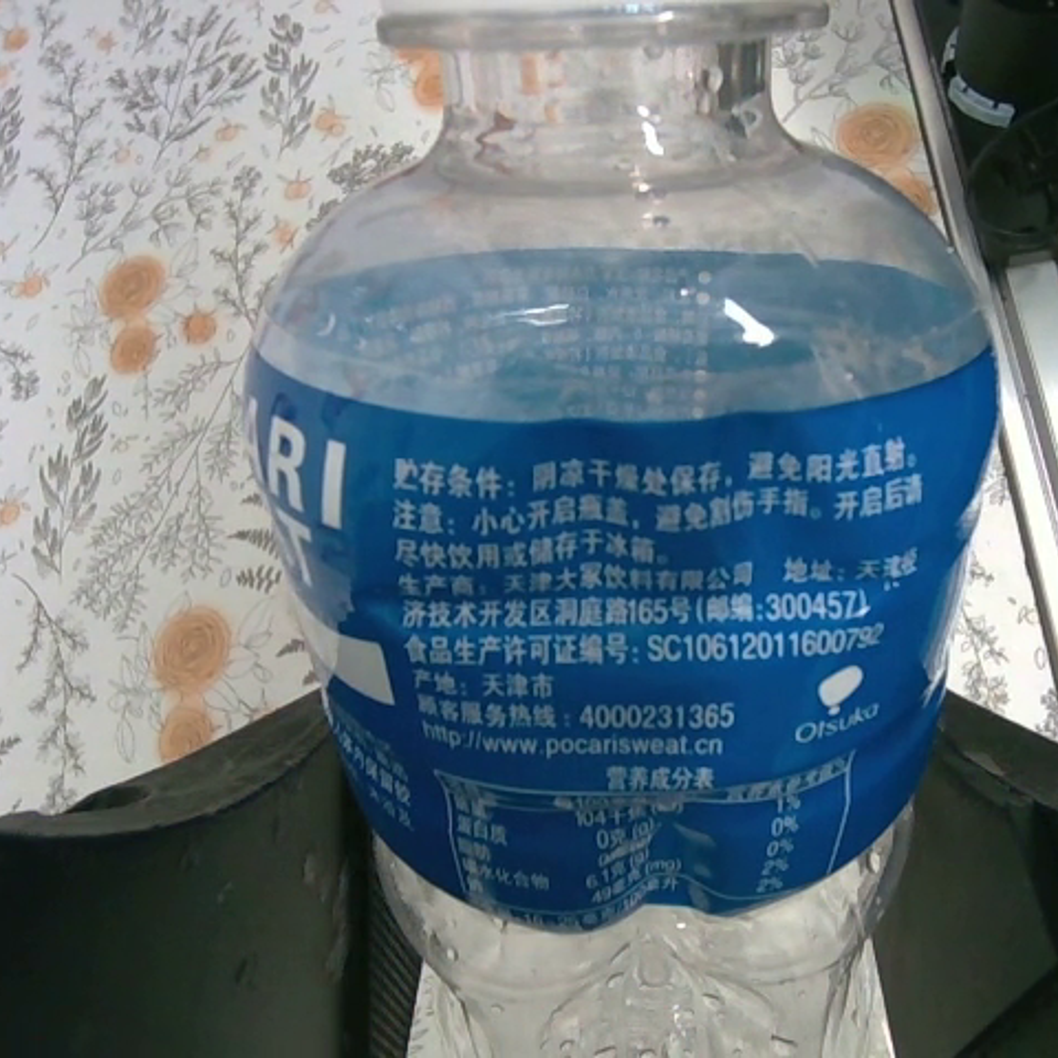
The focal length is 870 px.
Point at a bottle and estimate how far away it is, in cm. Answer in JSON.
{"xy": [624, 397], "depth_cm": 5.5}
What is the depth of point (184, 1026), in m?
0.068
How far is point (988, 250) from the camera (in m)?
0.384
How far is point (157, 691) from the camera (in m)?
0.396
